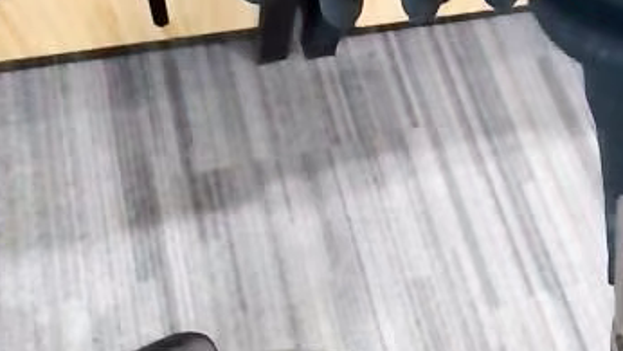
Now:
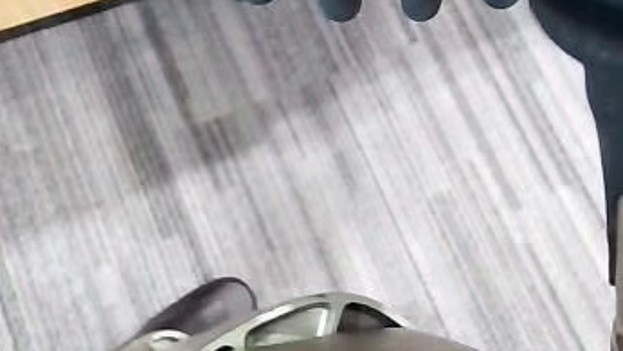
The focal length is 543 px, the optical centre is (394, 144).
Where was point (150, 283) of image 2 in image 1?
[115, 325]
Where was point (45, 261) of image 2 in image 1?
[17, 286]
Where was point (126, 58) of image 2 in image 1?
[142, 101]
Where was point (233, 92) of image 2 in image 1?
[235, 148]
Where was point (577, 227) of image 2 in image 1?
[552, 335]
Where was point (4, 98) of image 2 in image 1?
[17, 120]
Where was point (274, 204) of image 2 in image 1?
[255, 263]
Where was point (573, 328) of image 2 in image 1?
out of view
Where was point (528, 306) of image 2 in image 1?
out of view
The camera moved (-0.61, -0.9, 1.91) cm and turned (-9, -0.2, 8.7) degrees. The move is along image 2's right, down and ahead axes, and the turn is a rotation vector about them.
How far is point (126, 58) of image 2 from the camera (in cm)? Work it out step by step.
Match in image 1: (142, 101)
Lens distortion: small
Corrected for the turn = (142, 101) rotated by (9, 0.2, -8.7) degrees = (129, 54)
Parallax in y = 54 − 58 = -4 px, too small to triangulate
Depth ≈ 65.8 cm
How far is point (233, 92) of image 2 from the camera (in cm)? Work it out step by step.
Match in image 1: (235, 148)
Lens distortion: small
Corrected for the turn = (235, 148) rotated by (9, 0.2, -8.7) degrees = (232, 87)
Parallax in y = 87 − 92 = -5 px, too small to triangulate
Depth ≈ 66.7 cm
